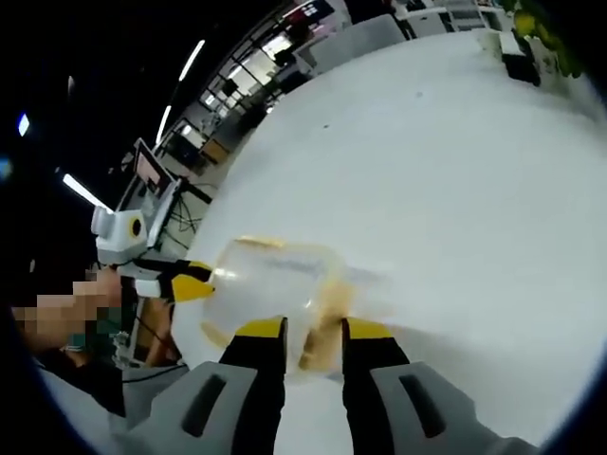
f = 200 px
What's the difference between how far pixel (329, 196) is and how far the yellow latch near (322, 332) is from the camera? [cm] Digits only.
15.9

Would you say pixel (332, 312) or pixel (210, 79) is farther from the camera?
pixel (210, 79)

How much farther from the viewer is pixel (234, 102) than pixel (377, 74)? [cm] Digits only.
392.6

